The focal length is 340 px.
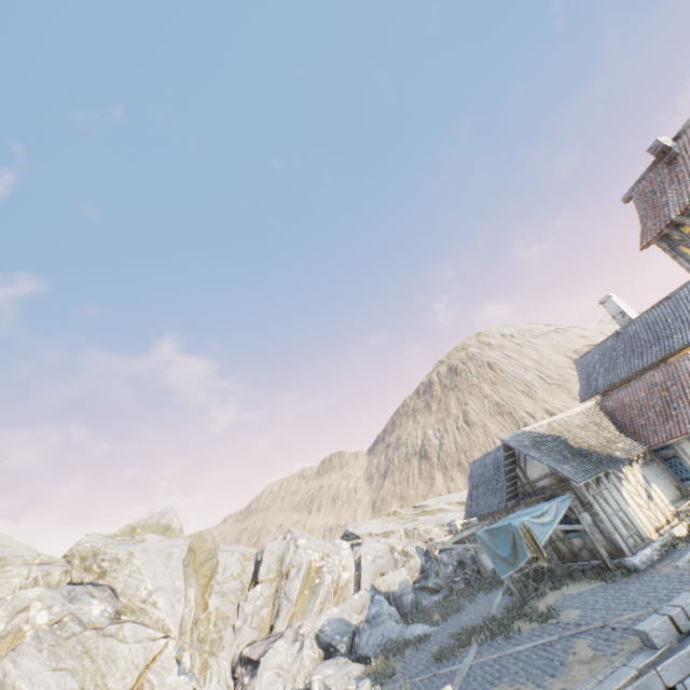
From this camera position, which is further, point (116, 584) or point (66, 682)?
point (116, 584)

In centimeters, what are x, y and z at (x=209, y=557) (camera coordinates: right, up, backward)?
(-1008, -1586, -2570)

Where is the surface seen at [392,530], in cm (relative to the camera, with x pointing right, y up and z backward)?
(490, -1899, -3522)

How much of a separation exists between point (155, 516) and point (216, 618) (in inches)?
369

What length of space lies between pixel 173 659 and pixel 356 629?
9596 millimetres

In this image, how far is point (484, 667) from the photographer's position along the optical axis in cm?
1132

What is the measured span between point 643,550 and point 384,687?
11.5 m

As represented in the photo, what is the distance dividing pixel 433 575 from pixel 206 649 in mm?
14316

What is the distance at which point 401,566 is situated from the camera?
2527cm

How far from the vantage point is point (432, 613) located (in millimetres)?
19094

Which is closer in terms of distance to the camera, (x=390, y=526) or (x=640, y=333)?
(x=640, y=333)

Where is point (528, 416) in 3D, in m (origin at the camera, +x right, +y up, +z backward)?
(39.13, -15.26, -73.44)

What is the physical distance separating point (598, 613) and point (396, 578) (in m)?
14.7

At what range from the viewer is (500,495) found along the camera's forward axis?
20219mm

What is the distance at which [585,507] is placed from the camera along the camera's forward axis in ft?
49.0

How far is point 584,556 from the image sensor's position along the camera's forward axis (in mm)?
15453

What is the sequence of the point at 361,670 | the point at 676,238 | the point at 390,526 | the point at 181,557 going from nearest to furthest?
the point at 676,238 → the point at 361,670 → the point at 181,557 → the point at 390,526

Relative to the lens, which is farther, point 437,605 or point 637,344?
point 637,344

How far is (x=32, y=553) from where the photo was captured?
21.9 m

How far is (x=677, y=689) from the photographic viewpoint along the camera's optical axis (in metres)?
7.78

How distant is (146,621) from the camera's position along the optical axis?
19.1 meters

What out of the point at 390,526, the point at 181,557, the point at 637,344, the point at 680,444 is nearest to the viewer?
the point at 680,444

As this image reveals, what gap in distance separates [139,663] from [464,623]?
1601 centimetres
